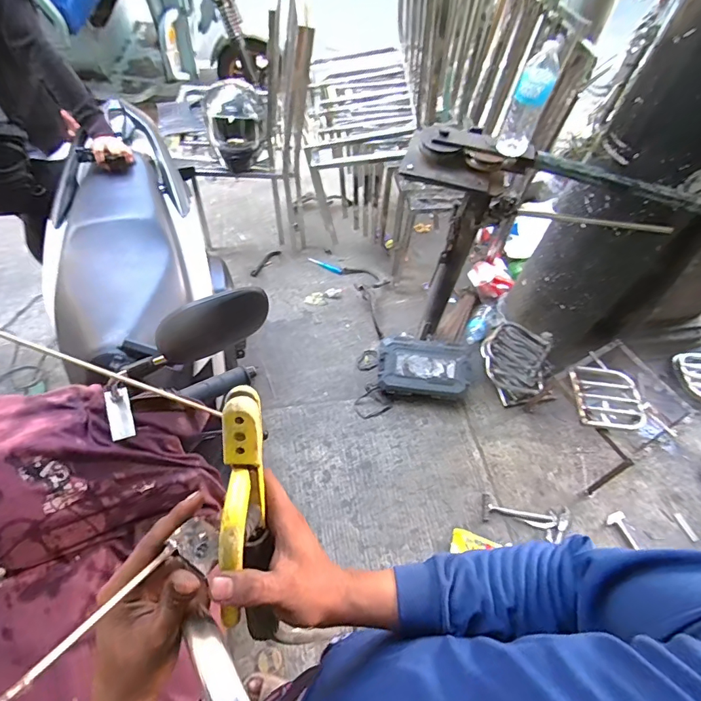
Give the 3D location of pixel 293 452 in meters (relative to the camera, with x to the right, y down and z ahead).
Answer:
(-0.221, 0.397, 1.664)

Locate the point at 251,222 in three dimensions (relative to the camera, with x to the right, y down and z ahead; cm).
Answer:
(-54.6, -70.5, 234.7)

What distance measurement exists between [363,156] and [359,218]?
0.295m

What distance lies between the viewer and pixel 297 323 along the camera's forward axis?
6.572 feet

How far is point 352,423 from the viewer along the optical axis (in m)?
1.743

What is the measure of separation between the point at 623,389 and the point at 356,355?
1047mm

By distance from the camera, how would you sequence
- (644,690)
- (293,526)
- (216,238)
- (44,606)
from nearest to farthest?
1. (644,690)
2. (293,526)
3. (44,606)
4. (216,238)

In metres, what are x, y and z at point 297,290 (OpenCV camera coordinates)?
(-0.263, -0.299, 2.125)

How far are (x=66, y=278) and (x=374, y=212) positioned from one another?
1.375 m

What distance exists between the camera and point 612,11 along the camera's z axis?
1.827 meters

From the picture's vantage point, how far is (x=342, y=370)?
1899 mm

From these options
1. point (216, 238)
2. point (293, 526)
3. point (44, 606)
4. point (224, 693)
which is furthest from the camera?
point (216, 238)

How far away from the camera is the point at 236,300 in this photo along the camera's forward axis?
0.498 meters

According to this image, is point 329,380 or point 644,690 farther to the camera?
point 329,380

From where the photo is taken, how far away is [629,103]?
3.885ft

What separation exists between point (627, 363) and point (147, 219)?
1798 millimetres

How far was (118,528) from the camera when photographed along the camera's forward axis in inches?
23.61

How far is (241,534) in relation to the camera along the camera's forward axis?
31.5 centimetres

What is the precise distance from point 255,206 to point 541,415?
1835 mm

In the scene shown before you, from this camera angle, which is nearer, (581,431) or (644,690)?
(644,690)

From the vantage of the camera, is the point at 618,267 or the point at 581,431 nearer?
the point at 618,267

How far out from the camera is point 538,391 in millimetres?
1788

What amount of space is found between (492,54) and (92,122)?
156.3cm
